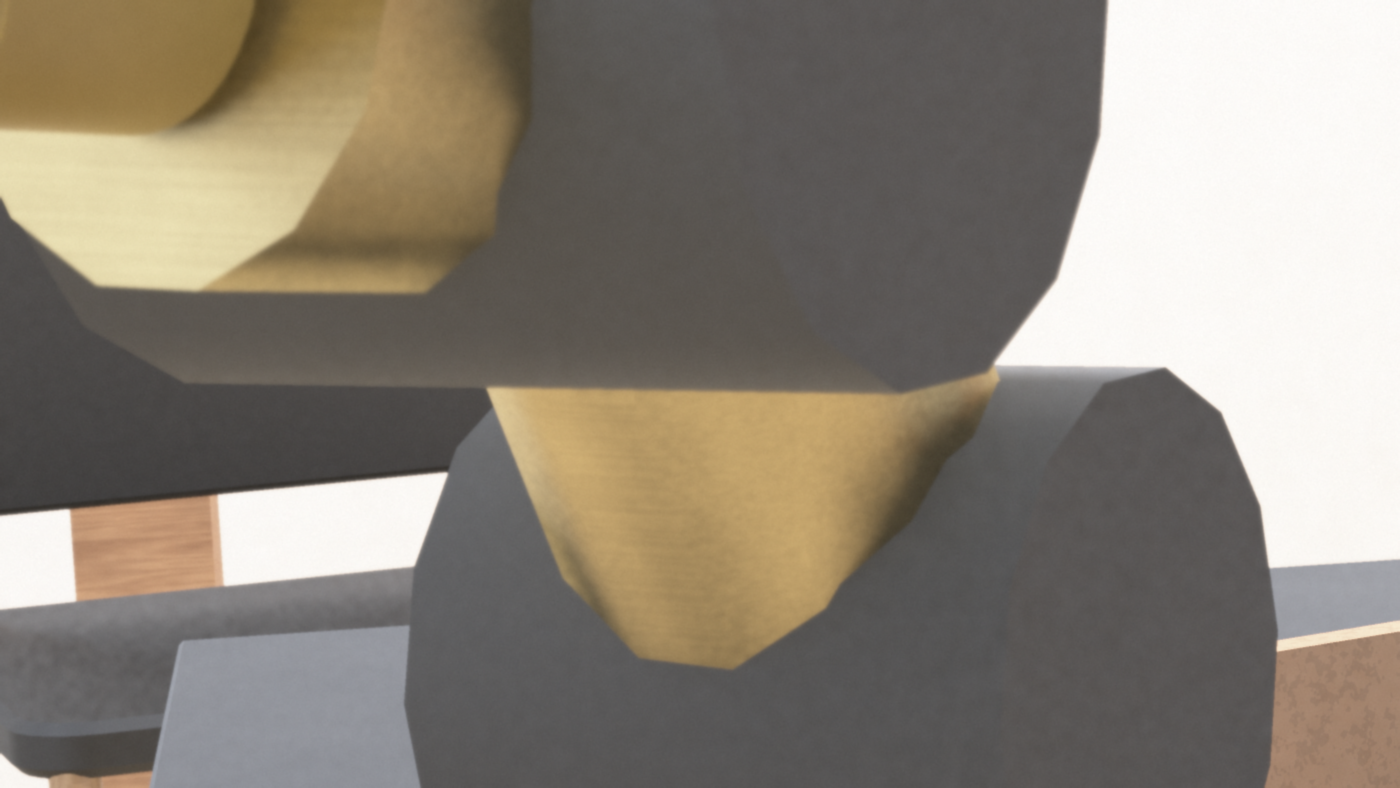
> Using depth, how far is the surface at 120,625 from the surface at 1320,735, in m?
Approx. 1.57 meters
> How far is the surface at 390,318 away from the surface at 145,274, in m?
Approx. 0.04 meters
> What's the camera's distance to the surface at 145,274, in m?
Approx. 0.54 meters
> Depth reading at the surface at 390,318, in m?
Approx. 0.57 meters
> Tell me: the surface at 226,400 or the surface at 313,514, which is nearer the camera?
The surface at 226,400
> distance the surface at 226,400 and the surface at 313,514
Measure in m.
Approx. 1.20 meters
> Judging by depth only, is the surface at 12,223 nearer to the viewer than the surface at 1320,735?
No
